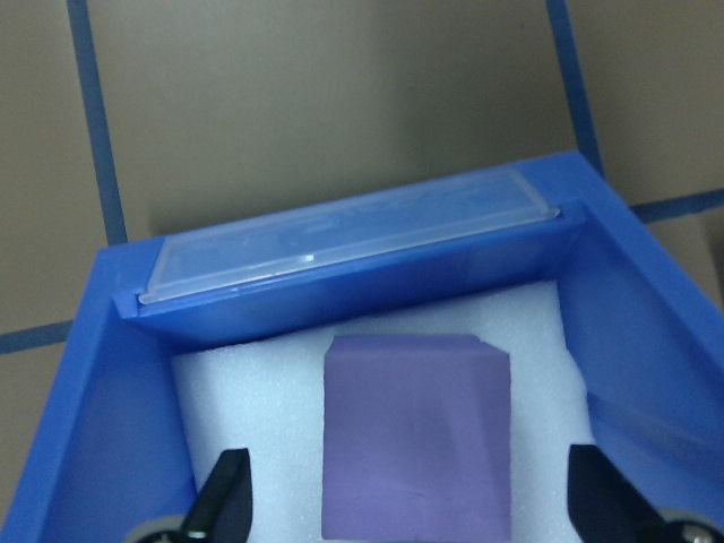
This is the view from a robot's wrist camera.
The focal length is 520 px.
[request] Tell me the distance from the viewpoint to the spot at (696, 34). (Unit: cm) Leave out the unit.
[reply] 26.4
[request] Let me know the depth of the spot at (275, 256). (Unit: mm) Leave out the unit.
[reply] 194
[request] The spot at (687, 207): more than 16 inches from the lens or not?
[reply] no
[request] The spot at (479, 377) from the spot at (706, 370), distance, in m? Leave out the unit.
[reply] 0.062
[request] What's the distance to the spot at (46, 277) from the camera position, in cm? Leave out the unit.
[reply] 26.1
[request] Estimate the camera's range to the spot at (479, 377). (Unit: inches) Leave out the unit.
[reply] 6.4
